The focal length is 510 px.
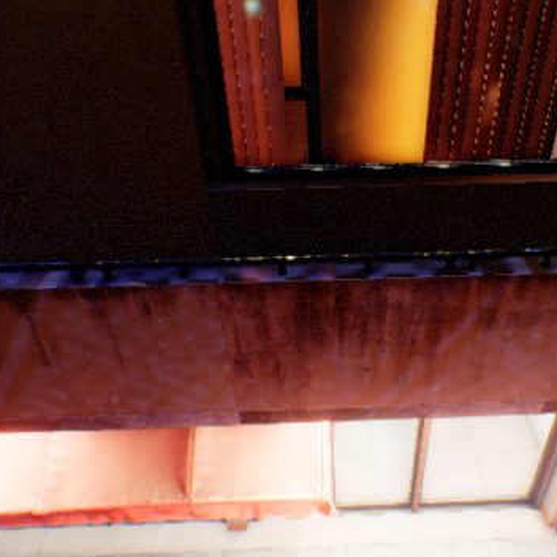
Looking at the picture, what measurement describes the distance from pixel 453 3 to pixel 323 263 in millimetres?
2109

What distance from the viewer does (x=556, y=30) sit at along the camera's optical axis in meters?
3.29

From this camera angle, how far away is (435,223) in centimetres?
397

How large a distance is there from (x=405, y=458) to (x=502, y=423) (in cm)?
172

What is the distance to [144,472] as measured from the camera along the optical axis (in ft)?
16.2

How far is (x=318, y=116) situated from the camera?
4.12 metres

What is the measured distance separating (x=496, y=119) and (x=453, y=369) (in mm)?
2020

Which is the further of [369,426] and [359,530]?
[369,426]

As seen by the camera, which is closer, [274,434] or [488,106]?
[488,106]

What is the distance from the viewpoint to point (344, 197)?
3.87 meters

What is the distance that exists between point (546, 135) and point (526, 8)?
1.02m

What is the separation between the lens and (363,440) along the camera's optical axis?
812cm

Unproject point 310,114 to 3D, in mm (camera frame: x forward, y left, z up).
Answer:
(4117, -289, 1384)

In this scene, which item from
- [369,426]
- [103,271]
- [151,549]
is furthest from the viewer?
[369,426]

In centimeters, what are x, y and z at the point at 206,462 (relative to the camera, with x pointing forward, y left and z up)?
(485, 60, -162)

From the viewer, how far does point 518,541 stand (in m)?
6.68

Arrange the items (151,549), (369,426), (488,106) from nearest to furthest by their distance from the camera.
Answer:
(488,106)
(151,549)
(369,426)

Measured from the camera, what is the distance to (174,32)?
320cm

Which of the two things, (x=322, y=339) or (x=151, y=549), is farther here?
(x=151, y=549)

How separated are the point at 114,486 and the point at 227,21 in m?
4.05

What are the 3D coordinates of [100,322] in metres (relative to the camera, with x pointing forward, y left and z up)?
(2.98, 0.96, -0.22)

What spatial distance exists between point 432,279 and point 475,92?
1.86m

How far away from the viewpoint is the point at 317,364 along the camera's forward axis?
10.2 feet
